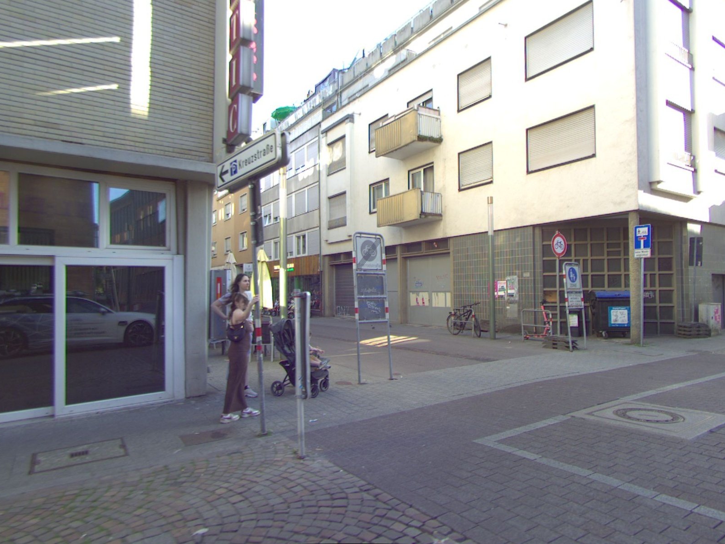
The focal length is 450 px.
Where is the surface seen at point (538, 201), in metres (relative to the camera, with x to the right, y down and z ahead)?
(5.86, -2.27, 15.00)

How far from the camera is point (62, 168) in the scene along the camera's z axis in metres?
5.68

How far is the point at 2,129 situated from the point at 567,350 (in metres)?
11.4

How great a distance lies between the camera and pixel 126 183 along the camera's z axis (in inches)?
243

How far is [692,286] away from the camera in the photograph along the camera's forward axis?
584 inches

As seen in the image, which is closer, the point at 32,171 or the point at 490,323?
the point at 32,171

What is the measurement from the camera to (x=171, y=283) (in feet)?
21.1

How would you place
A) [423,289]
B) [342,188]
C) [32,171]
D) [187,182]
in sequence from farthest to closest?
[342,188] > [423,289] > [187,182] > [32,171]

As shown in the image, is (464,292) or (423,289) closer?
(464,292)

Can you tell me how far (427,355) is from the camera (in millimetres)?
10282

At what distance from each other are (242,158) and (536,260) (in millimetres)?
12616

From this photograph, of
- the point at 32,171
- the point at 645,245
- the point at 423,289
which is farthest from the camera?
the point at 423,289

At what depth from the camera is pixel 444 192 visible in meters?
18.7

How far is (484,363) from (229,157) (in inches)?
255

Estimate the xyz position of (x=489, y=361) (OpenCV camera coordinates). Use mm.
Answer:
(2702, 1820, 9517)

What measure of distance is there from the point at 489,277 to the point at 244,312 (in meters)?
10.6

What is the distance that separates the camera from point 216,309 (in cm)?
672

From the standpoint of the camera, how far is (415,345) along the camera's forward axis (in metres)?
12.5

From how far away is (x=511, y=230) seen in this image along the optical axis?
15967 mm

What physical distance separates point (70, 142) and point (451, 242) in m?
15.0

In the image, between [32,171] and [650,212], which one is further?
[650,212]

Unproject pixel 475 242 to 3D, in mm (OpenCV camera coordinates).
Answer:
(4359, -1089, 17396)

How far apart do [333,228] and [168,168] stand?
20098mm
